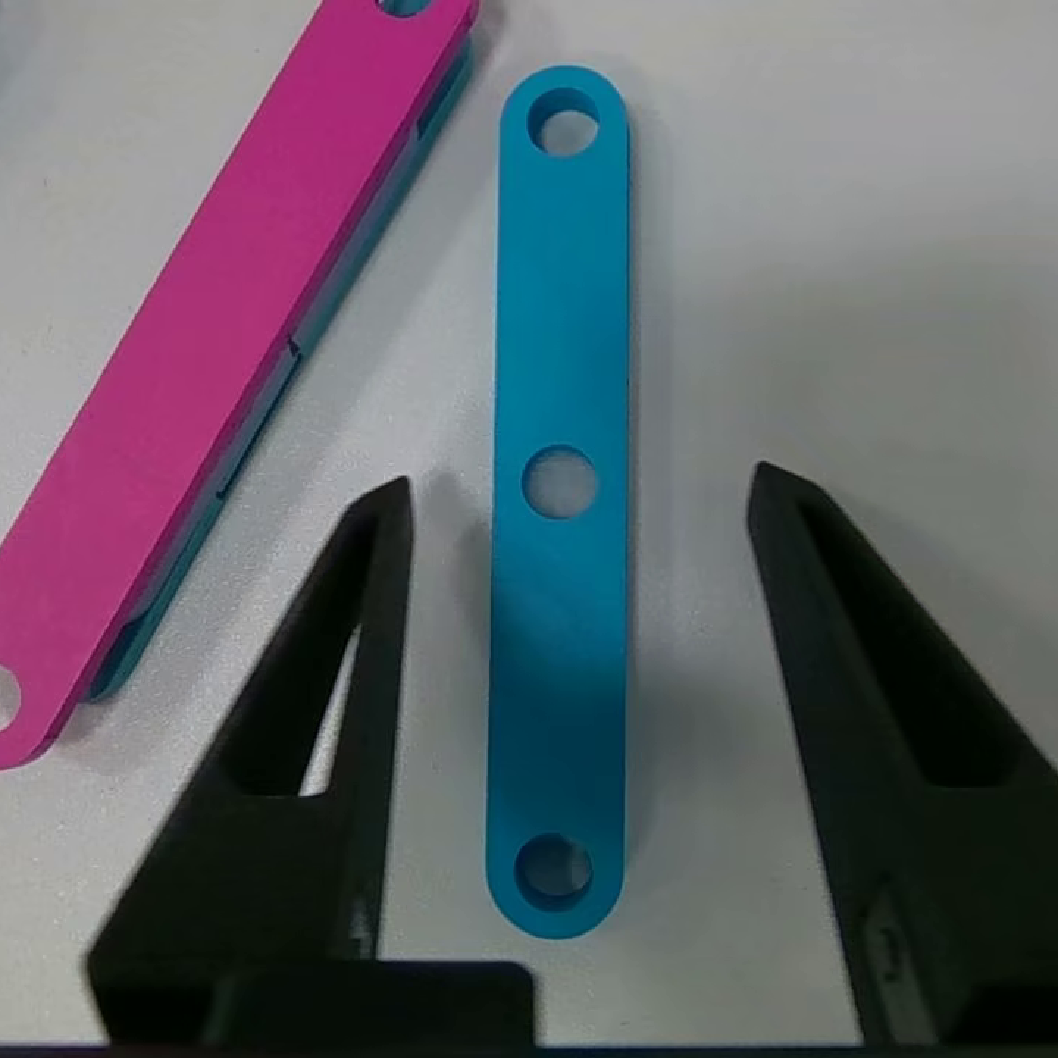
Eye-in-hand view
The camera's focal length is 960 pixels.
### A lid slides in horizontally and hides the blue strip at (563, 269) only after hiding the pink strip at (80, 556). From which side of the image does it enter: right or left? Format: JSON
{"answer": "left"}

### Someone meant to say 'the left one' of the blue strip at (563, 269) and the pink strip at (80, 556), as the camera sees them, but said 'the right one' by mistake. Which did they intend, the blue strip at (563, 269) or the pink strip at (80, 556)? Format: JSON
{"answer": "the pink strip"}

